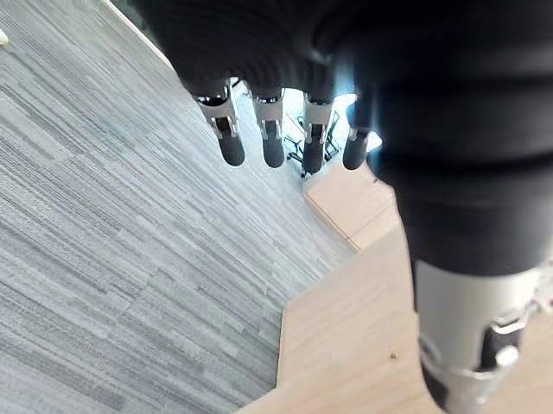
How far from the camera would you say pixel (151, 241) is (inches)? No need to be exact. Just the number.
35

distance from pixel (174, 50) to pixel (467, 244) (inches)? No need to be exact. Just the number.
3

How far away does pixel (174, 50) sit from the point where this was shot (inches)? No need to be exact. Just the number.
3

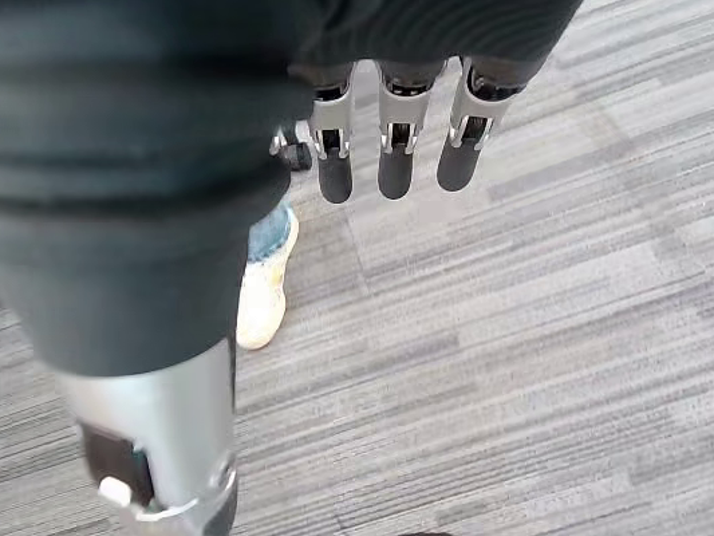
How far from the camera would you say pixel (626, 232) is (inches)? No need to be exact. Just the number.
25

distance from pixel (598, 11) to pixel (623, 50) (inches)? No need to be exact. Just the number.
4

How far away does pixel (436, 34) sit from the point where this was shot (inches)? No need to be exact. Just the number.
3

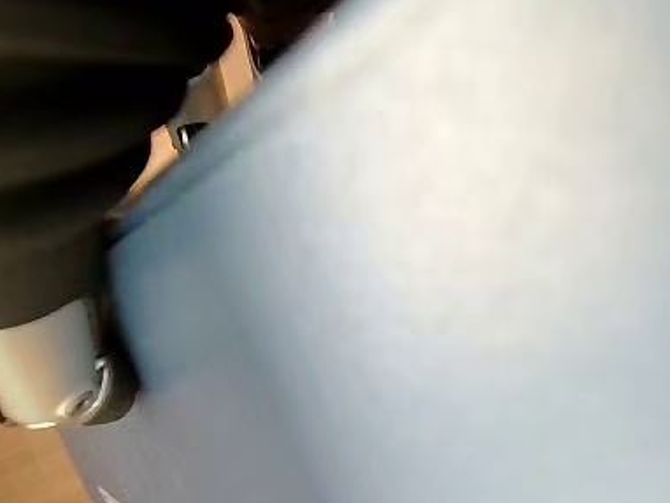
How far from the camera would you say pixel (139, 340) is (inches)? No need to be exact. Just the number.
3

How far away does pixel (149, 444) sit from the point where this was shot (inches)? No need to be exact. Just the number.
4

